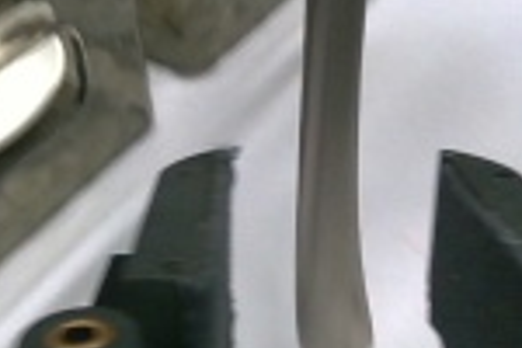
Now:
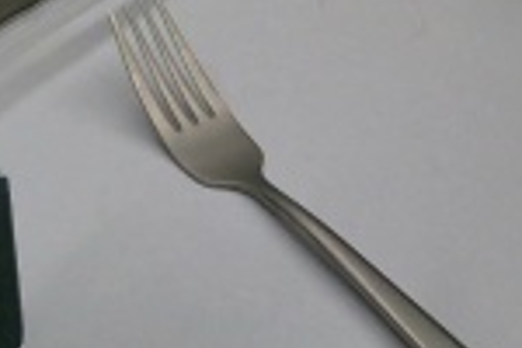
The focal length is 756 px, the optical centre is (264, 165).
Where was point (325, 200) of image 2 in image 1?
out of view
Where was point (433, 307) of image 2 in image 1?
out of view
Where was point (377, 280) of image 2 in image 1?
out of view
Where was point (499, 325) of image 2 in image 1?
out of view
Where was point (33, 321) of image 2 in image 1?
out of view
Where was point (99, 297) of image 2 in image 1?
out of view
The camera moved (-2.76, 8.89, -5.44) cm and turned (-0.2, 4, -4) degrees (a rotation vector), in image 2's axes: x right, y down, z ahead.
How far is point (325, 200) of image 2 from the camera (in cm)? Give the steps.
Same point in image 1: out of view, so can't triangulate
Depth ≈ 20.7 cm
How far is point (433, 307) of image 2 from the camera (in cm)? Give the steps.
Same point in image 1: out of view, so can't triangulate
Depth ≈ 18.3 cm
